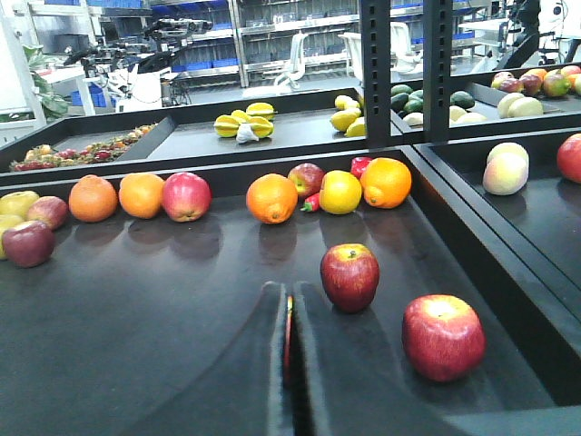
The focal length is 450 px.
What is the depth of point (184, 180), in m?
0.867
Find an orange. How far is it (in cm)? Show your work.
Location: (270, 195)
Edge pixels: (246, 198), (297, 198)
Size in pixels = 297 - 246 = 51 px
Real size ≈ 9.3 cm
Distance = focal length × real size / size in pixels = 450 × 9.3 / 51 = 82.1 cm
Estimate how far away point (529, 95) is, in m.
1.521
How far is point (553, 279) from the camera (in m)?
0.469
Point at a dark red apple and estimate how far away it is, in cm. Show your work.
Location: (29, 241)
Edge pixels: (22, 222), (36, 264)
Size in pixels = √((36 - 22)² + (264 - 222)²) = 44 px
Real size ≈ 7.8 cm
Distance = focal length × real size / size in pixels = 450 × 7.8 / 44 = 79.8 cm
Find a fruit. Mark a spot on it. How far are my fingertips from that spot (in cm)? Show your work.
Where the fingertips would meet: at (288, 317), depth ≈ 12.0 cm
Fruit: at (186, 194), depth ≈ 85.5 cm
Ahead = object depth - fingertip depth = 85.5 - 12.0 = 73.5 cm
Right of the fingertips ≈ -19.4 cm
Down from the fingertips ≈ -5.0 cm
Total distance = √(ahead² + right² + down²) = √(73.5² + (-19.4)² + (-5.0)²) = 76.2 cm
